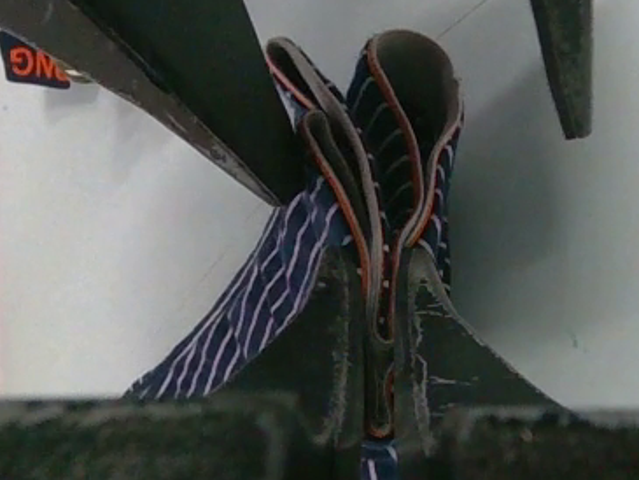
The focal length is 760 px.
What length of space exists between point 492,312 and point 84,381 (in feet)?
1.084

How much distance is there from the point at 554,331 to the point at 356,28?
4.68 inches

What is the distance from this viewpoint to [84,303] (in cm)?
46.5

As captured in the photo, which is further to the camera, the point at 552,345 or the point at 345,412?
the point at 552,345

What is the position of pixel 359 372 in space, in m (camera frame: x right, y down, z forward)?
(0.005, 0.015, 0.090)

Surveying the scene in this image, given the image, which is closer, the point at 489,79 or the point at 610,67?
the point at 610,67

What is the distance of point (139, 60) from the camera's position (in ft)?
0.368

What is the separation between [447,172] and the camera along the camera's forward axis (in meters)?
0.161

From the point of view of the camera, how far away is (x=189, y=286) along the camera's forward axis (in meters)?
0.343

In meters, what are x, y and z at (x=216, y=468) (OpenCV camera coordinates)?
(-0.004, 0.010, 0.034)

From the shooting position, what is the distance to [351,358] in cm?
9.4

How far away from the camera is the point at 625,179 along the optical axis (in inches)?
6.15

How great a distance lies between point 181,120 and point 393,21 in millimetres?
117

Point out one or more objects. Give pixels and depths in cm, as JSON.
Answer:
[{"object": "bunched waistband", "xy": [393, 128], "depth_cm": 15.9}]

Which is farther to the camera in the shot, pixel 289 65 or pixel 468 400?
pixel 289 65

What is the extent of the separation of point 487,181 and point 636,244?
4.6 cm

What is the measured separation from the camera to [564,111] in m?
0.125

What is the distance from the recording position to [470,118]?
19.6 centimetres
